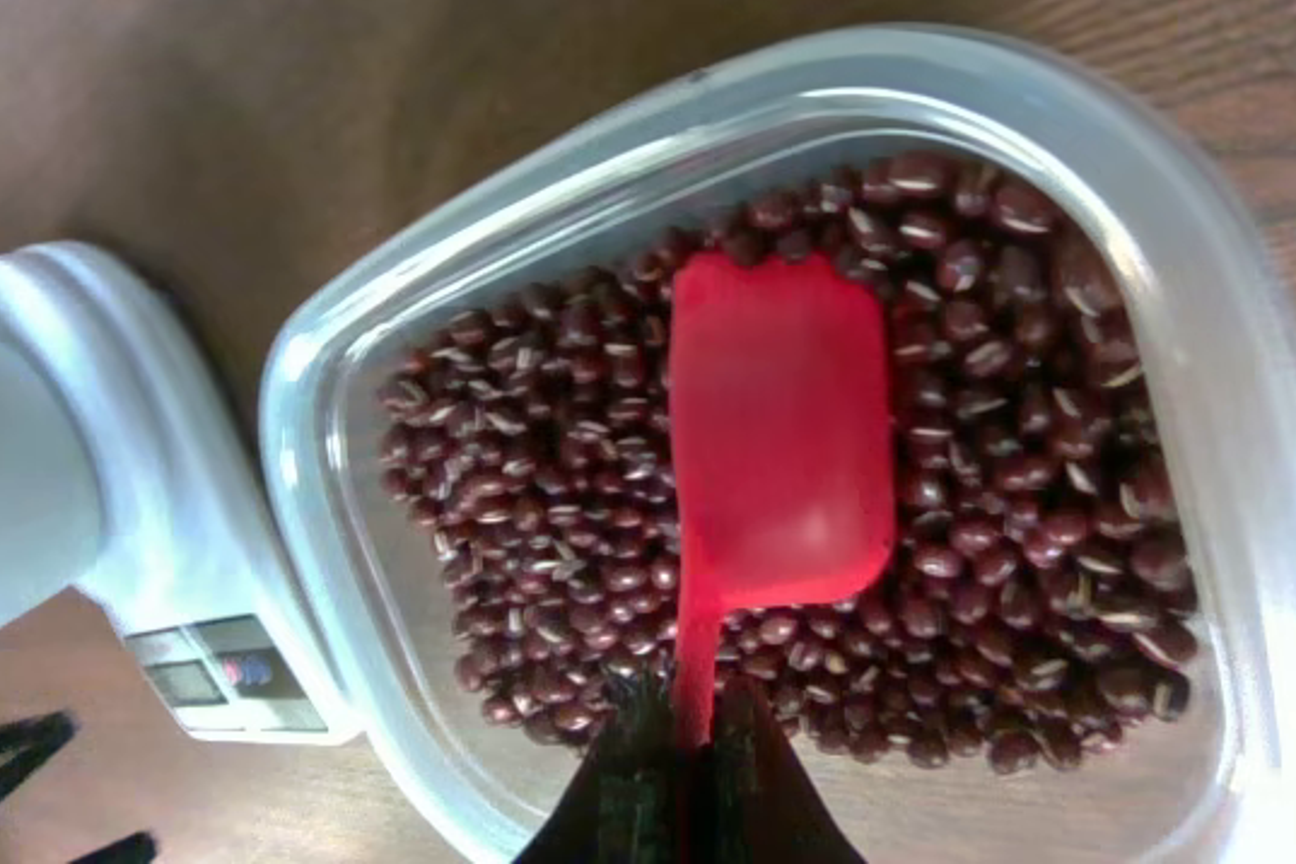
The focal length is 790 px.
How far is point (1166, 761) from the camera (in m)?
0.151
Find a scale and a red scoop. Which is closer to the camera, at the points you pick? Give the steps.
Scale: pixel (104, 503), depth ≈ 28.7 cm
Red scoop: pixel (780, 425), depth ≈ 10.5 cm
Comparison: 10.5 < 28.7
Answer: red scoop
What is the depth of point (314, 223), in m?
0.241
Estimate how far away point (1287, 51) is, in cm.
11.2
